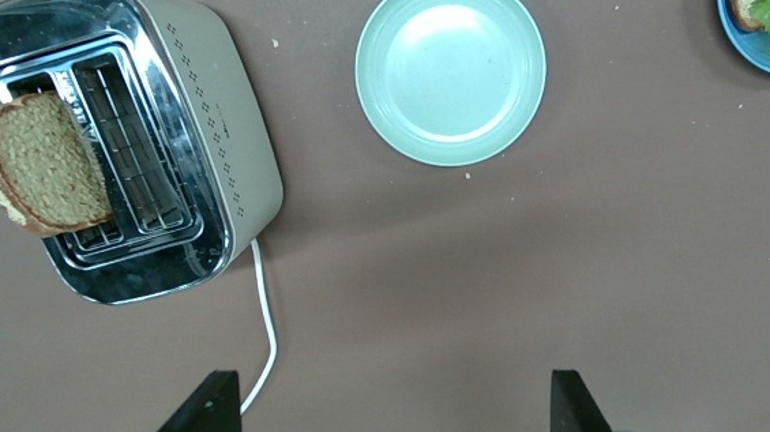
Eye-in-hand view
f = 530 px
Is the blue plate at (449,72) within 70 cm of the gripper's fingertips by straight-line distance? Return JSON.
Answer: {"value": true}
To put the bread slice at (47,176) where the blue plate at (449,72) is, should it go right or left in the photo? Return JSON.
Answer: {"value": "right"}
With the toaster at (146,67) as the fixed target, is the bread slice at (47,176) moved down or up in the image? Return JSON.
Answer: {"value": "up"}
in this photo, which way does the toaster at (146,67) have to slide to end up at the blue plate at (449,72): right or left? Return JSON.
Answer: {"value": "right"}
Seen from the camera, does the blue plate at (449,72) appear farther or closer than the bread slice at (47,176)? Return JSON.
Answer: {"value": "farther"}
